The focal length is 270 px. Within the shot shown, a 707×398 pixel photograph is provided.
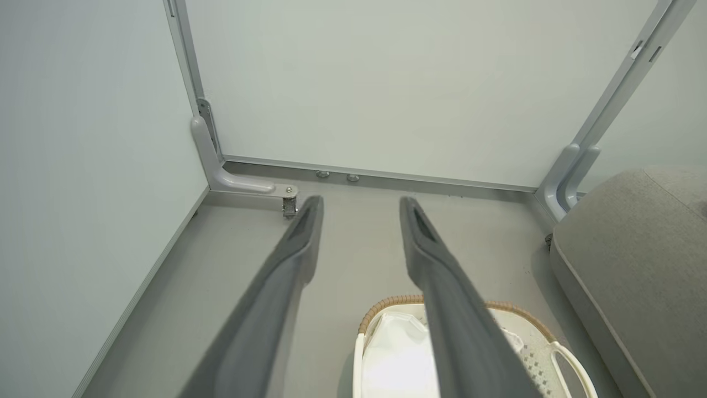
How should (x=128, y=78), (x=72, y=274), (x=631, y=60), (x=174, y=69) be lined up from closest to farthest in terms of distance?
1. (x=72, y=274)
2. (x=128, y=78)
3. (x=174, y=69)
4. (x=631, y=60)

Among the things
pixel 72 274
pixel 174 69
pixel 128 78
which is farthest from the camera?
pixel 174 69

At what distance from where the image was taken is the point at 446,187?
3.004ft

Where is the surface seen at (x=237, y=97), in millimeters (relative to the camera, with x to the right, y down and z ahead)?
(-302, -297, 689)

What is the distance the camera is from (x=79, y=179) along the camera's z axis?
12.90 inches

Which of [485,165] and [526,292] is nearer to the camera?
[526,292]

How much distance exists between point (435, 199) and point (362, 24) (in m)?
0.539

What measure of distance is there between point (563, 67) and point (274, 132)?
29.00 inches

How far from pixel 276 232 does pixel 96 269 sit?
391 mm

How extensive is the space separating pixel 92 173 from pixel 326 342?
0.466 metres

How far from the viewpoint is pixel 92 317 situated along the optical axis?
14.09 inches

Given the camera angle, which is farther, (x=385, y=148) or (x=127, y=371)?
(x=385, y=148)

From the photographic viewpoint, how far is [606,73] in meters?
0.604

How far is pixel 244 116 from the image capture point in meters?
0.726

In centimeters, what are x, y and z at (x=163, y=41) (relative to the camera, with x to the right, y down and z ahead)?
(-34.4, -30.7, 46.5)

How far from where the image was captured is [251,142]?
779 millimetres

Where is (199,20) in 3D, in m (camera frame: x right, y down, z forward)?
(-0.343, -0.423, 0.574)

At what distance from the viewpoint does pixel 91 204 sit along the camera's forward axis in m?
0.349

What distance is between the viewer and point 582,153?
0.748 m

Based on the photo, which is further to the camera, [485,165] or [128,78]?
[485,165]

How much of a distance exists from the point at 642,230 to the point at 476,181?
0.439 meters

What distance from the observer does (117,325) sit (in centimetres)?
40.9

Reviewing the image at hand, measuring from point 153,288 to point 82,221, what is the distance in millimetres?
288
